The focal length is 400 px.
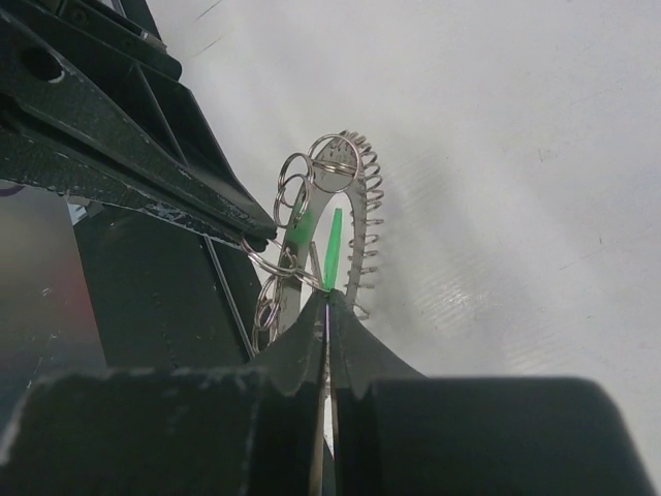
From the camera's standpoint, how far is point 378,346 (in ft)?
0.307

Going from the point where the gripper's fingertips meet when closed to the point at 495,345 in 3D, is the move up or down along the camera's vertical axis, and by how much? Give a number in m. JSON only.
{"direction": "down", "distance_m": 0.043}

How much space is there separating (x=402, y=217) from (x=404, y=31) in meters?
0.158

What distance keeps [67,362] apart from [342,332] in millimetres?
384

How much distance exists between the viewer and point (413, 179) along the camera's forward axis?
30.2 centimetres

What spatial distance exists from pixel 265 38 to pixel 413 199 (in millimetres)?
217

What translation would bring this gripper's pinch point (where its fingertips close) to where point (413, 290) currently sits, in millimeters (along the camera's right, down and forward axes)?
(60, 9, 137)

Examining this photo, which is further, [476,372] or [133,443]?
[476,372]

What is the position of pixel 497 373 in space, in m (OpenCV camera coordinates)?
(0.107, 0.078, 0.259)

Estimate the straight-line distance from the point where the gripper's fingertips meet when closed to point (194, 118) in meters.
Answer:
0.091

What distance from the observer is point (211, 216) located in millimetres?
137

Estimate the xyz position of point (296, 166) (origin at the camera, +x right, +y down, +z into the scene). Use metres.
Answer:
(-0.029, -0.072, 0.338)

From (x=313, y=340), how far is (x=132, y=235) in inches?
13.37

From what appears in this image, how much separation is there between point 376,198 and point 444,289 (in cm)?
8.2

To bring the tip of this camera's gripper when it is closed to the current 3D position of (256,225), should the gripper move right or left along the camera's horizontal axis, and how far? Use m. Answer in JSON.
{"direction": "left", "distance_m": 0.025}

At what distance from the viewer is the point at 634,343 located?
0.779ft

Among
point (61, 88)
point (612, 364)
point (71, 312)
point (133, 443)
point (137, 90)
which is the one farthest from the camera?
point (71, 312)

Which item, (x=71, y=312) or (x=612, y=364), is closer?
(x=612, y=364)

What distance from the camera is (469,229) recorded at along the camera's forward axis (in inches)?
11.08

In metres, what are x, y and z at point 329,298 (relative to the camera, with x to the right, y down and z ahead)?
(-0.001, 0.015, 0.136)

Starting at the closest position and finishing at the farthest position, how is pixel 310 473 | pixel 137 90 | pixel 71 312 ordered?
1. pixel 310 473
2. pixel 137 90
3. pixel 71 312

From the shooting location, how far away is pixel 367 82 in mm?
331

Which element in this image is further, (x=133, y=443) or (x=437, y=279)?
(x=437, y=279)

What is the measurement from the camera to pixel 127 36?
0.483ft

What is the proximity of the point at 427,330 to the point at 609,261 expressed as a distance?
0.122 metres

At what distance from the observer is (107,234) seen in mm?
390

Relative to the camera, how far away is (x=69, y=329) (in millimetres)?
385
